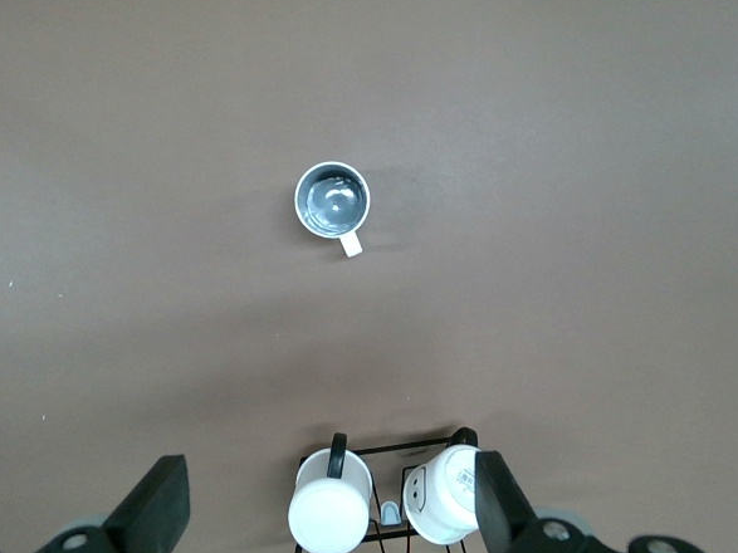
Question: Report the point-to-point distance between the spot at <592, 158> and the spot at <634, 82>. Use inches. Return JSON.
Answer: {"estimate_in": 4}

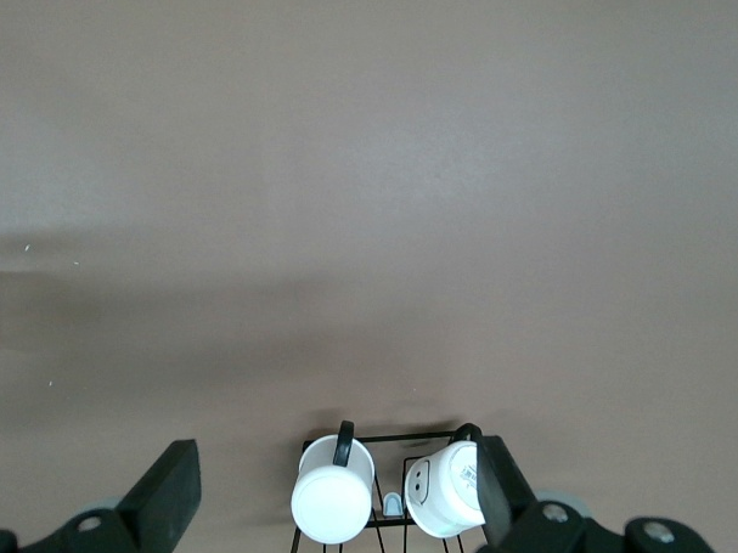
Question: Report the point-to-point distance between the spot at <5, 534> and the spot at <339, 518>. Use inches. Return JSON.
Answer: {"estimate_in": 18}

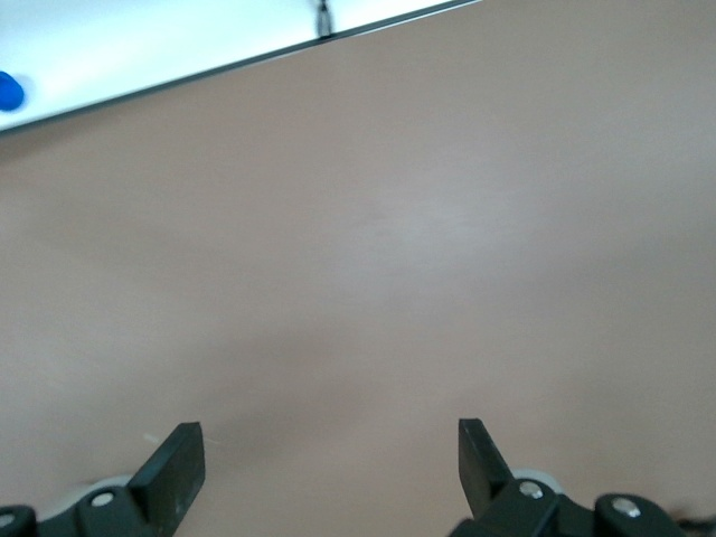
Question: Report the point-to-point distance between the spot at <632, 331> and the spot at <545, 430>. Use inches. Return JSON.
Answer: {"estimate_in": 6}

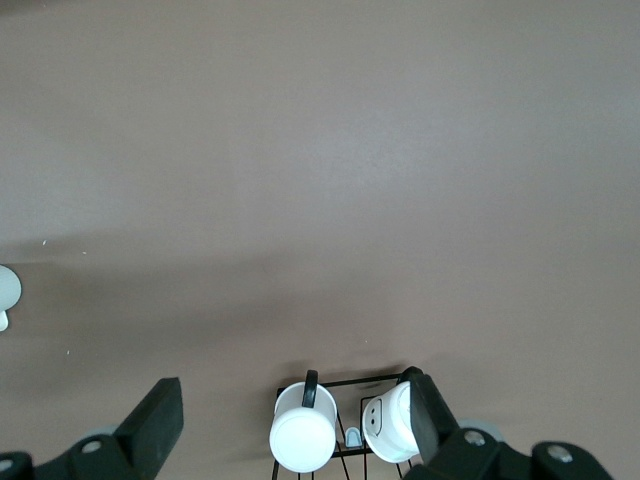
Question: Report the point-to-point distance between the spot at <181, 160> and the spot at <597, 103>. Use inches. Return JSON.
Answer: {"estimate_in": 26}

